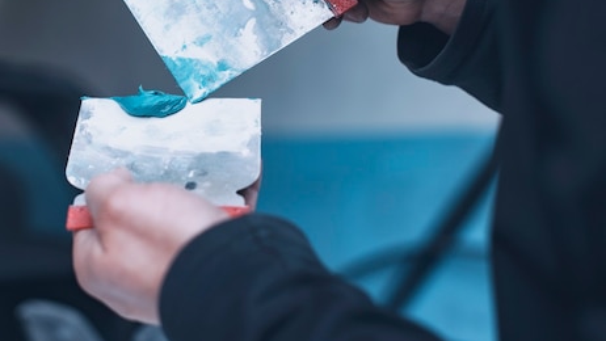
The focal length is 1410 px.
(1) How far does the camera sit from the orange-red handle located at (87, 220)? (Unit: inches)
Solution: 28 inches or so.
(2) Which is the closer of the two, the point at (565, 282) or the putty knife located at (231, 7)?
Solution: The point at (565, 282) is closest.
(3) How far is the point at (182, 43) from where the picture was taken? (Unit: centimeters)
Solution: 76 centimeters from the camera.
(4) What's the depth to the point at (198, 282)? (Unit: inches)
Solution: Roughly 24 inches.
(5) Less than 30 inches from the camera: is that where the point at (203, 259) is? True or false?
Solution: true
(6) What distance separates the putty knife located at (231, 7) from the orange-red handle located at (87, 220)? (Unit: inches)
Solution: It's about 6 inches.
